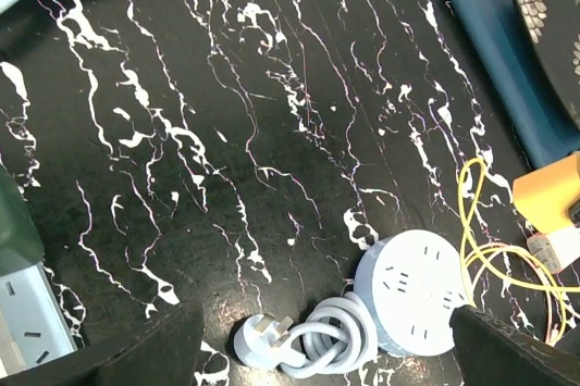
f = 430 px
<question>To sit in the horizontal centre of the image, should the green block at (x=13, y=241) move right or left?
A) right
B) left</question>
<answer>A</answer>
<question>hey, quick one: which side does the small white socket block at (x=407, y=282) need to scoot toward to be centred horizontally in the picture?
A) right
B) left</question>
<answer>B</answer>
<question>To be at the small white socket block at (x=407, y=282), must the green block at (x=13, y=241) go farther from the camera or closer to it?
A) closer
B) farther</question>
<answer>B</answer>
